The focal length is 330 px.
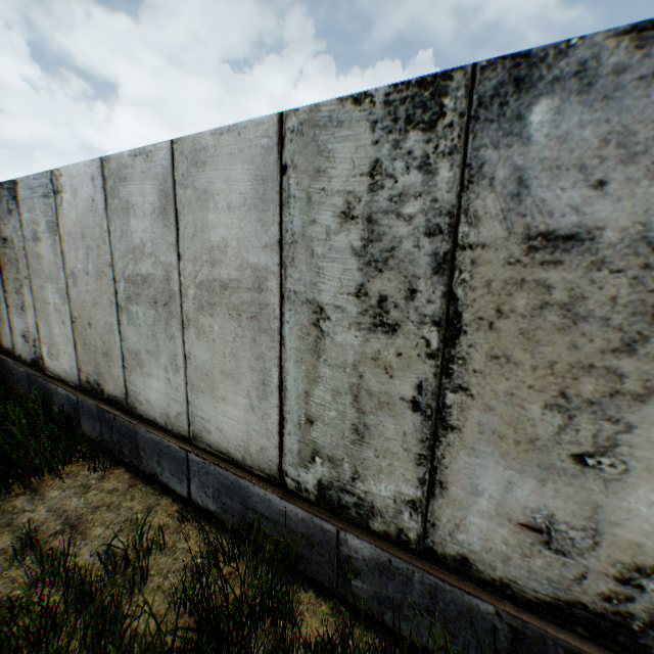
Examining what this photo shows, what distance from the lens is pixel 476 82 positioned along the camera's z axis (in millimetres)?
1643

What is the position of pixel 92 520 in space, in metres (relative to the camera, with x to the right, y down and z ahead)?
(-2.52, 2.08, 3.51)

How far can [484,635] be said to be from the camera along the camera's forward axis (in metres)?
2.05

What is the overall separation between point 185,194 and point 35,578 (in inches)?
139

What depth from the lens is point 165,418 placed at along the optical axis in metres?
3.65

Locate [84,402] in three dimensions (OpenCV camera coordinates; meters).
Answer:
(-3.42, 1.06, 4.61)

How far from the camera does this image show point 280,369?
2.64 metres

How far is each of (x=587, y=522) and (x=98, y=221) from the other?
4.95 metres

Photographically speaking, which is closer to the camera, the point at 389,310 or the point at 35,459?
the point at 389,310

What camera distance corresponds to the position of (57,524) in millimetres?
3441

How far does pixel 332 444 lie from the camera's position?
2.48 metres

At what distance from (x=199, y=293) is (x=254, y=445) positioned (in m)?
1.46

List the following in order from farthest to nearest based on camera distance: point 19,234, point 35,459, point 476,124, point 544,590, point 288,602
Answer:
point 19,234
point 35,459
point 288,602
point 544,590
point 476,124

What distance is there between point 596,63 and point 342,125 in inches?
48.8

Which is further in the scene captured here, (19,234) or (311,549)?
(19,234)

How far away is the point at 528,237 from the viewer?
1.63 meters

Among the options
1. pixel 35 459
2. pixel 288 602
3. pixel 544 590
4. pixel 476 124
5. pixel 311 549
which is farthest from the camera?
pixel 35 459

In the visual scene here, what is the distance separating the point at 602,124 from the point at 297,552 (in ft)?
11.4

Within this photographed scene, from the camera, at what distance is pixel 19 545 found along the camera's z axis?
10.5 feet

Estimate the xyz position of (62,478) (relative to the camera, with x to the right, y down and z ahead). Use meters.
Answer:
(-3.11, 1.78, 3.84)

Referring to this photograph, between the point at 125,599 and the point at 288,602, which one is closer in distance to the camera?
the point at 288,602

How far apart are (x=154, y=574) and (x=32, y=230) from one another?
15.8 ft

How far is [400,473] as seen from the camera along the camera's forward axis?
2.22m
